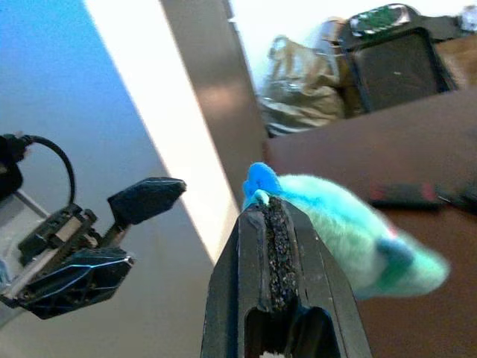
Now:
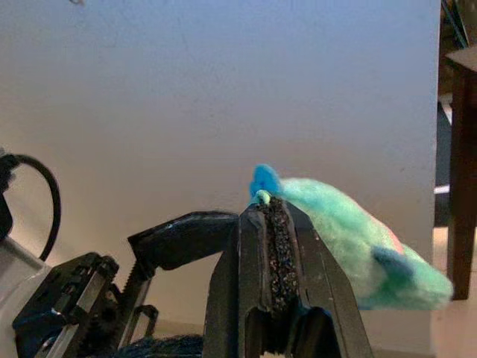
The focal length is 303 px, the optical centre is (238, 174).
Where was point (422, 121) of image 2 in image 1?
[170, 224]
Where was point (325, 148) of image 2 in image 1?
hidden
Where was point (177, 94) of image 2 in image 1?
out of view
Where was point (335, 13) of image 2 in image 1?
[77, 134]
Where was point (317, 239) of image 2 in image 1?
on the gripper
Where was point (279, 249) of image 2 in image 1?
on the gripper
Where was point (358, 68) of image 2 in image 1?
[108, 178]
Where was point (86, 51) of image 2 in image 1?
out of view
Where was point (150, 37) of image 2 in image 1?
out of view
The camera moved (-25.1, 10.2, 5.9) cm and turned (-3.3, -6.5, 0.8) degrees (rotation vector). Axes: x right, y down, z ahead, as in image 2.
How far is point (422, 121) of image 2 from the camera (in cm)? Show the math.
Same point in image 1: (170, 224)
Lens distortion: small
Without the rotation = (170, 224) rotated by (3.3, 6.5, -0.8) degrees = (206, 206)
Disparity in x = 206 - 422 = -216 px
Pixels from centre = 206 - 238 = -32 px
Depth = (focal length * move right - pixels from centre * move ahead) / disparity = (303 * (-25.1) - (-32) * 5.9) / (-216) = (-7605.3 - (-188.8)) / (-216) = -7416.5 / (-216) = 34.3 cm
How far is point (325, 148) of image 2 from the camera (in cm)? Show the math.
Same point in image 1: hidden, so can't triangulate
Depth ~ 39.2 cm
